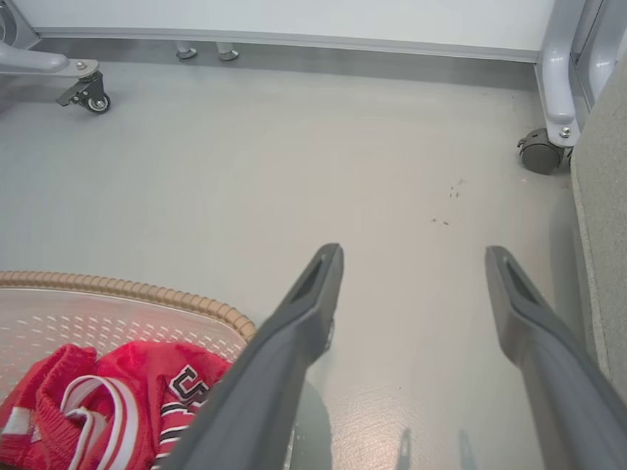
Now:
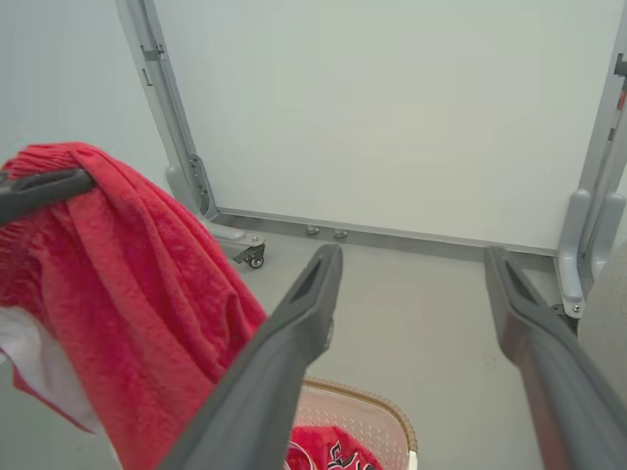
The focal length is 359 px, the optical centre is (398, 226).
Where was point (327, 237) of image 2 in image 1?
[210, 61]
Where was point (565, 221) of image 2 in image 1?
out of view
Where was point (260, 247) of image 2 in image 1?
[95, 78]
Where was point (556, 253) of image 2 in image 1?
[540, 56]
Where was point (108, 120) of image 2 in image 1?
out of view
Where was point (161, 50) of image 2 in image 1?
out of view
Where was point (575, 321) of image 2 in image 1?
[562, 150]
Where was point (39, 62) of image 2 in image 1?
out of view
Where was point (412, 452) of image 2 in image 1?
hidden
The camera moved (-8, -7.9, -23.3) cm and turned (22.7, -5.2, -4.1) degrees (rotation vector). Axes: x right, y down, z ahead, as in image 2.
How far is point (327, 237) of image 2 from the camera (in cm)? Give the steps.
Match in image 1: (210, 61)
Lens distortion: small
Without the rotation = (210, 61) rotated by (-22.7, 5.2, 4.1) degrees = (271, 207)
Disparity in x = 271 - 327 = -56 px
Pixels from centre = 271 - 398 = -127 px
Depth = (focal length * move right - pixels from centre * move ahead) / disparity = (359 * (-8) - (-127) * (-23.3)) / (-56) = (-2872 - 2959.1) / (-56) = -5831.1 / (-56) = 104.1 cm
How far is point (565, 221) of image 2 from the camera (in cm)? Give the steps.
Match in image 1: out of view, so can't triangulate
Estimated depth ≈ 77.8 cm
